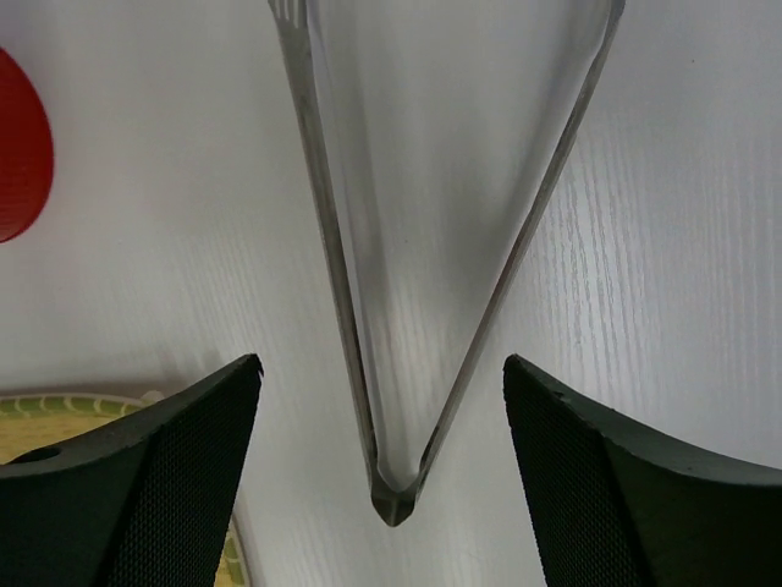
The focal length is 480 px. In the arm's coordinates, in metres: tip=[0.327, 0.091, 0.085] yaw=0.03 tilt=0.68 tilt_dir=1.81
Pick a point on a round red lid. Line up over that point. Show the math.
Round red lid: pixel (26, 135)
Going straight down, the gripper lands at: (408, 309)
Gap right in the picture: about -0.175 m
Gap up in the picture: about 0.077 m
Picture right, in the arm's axes = (cos(yaw), sin(yaw)) = (cos(0.03), sin(0.03)) = (1.000, 0.030)
Picture up, in the arm's axes = (-sin(yaw), cos(yaw)) = (-0.030, 1.000)
Move = gap right * picture right + gap up * picture up = -0.175 * (1.000, 0.030) + 0.077 * (-0.030, 1.000) = (-0.177, 0.072) m
New position = tip + move = (0.327, 0.091) + (-0.177, 0.072) = (0.150, 0.163) m
Length of the move = sqrt((-0.177)^2 + 0.072^2) = 0.191 m
Lined up before the move (within 0.02 m)? 0.191 >= 0.02, so no
